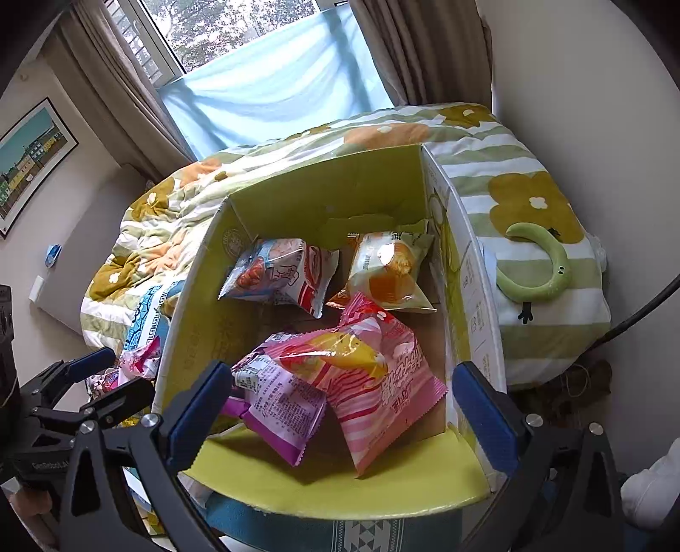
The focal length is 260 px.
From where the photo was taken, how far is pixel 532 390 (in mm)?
451

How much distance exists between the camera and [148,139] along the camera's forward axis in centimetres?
105.1

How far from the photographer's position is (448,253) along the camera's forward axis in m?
0.22

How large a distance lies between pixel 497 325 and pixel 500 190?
0.61 metres

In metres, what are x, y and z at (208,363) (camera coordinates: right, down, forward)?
(-0.132, 0.072, 0.231)

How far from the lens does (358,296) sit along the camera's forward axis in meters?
0.24

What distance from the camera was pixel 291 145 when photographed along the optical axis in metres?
1.01

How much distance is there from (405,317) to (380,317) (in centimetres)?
8.6

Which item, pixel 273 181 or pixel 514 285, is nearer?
pixel 273 181

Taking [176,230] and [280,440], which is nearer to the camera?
[280,440]

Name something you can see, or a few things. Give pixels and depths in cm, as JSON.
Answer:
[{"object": "pink striped snack bag", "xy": [374, 373], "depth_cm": 15.9}, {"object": "purple snack bag", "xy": [281, 407], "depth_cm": 17.4}]

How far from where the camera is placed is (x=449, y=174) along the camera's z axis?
2.110 feet

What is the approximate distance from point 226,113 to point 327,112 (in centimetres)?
61.9

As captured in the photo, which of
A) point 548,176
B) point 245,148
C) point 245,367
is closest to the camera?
point 245,367

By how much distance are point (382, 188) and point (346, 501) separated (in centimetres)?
31.3

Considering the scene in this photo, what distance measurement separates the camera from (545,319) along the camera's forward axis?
39.1cm

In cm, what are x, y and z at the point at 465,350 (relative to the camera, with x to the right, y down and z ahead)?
(9.1, 4.4, 17.4)

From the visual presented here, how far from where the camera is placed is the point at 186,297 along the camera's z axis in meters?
0.23
